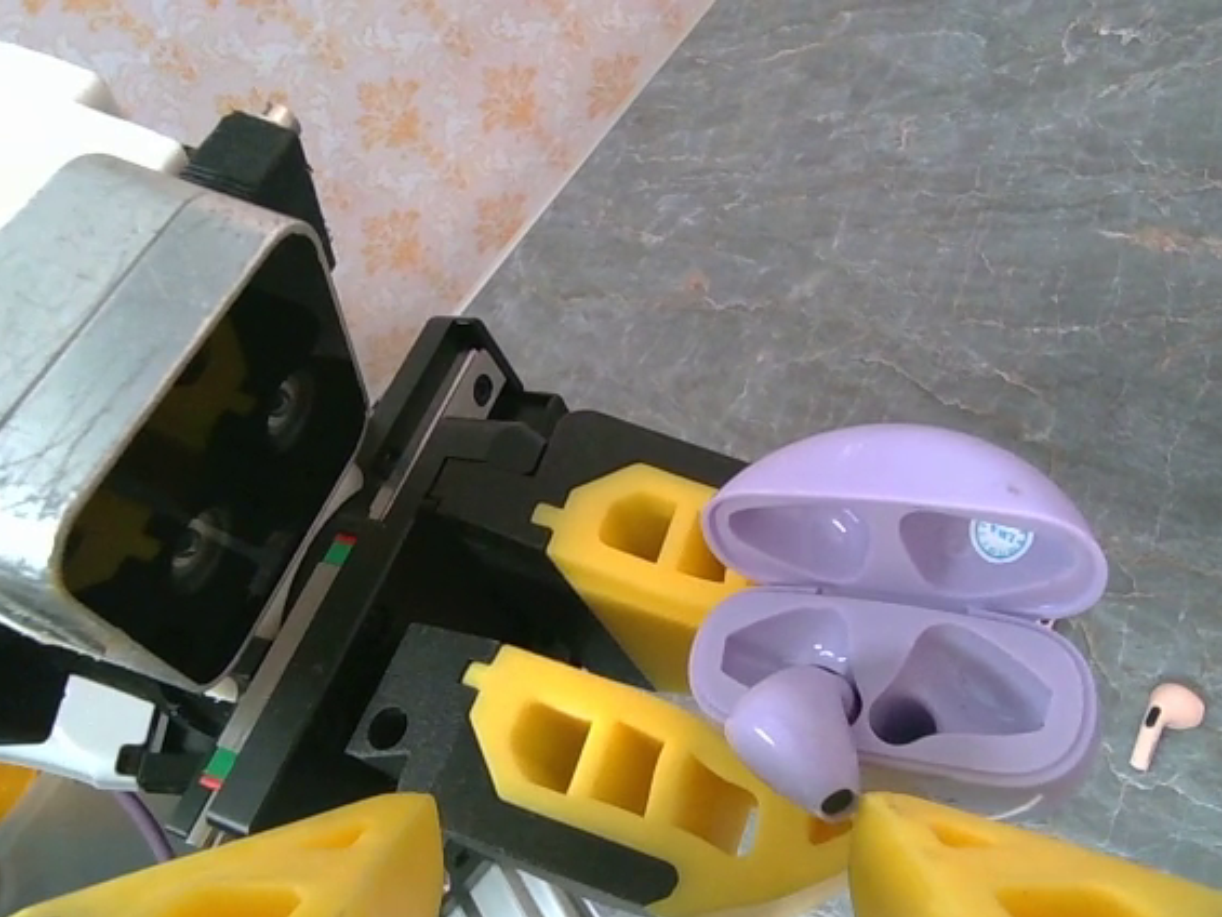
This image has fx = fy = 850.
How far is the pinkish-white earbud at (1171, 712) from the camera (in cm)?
28.7
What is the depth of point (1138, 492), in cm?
33.0
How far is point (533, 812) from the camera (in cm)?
10.8
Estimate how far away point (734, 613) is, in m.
0.112
